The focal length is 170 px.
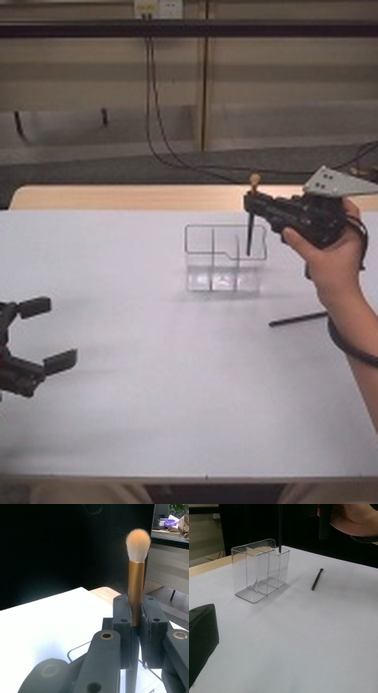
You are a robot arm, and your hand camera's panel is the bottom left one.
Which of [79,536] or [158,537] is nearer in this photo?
[158,537]

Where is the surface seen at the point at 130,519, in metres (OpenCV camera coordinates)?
(0.263, -0.579, 1.220)

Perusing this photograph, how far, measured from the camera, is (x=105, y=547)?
1484 millimetres

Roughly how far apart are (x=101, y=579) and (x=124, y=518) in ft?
1.784

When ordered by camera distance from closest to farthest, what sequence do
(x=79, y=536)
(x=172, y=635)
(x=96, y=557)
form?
(x=172, y=635), (x=79, y=536), (x=96, y=557)

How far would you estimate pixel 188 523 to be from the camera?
46.87 inches

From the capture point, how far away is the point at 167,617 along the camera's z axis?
150.8 cm

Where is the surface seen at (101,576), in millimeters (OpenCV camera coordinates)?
(66, -195, 1548)

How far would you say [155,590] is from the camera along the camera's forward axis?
6.558 feet

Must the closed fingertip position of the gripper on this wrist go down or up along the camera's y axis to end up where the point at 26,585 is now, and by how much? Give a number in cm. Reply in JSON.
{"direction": "up", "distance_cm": 9.2}

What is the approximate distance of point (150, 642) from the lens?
0.244 feet

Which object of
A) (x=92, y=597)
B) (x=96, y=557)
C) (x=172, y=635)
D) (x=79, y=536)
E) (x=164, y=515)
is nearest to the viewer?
(x=172, y=635)

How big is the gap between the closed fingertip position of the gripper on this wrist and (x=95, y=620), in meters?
0.320

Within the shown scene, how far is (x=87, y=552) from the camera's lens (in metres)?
1.401

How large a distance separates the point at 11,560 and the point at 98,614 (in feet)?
2.902

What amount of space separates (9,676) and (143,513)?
1180 mm

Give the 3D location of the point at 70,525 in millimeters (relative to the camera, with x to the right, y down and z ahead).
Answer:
(-167, -529, 1258)

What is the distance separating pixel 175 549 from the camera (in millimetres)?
1351

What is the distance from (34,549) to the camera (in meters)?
1.166

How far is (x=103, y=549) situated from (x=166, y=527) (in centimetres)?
65.0

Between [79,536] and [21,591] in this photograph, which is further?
[79,536]

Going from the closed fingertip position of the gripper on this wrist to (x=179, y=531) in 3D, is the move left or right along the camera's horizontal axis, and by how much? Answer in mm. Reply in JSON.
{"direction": "right", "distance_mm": 613}

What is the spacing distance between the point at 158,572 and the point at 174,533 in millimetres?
393

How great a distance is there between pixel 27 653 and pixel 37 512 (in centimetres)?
102.9

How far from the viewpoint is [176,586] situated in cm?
144.8

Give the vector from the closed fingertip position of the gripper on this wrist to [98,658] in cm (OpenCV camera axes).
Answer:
(-2.3, 1.3, -5.4)

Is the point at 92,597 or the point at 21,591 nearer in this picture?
the point at 92,597
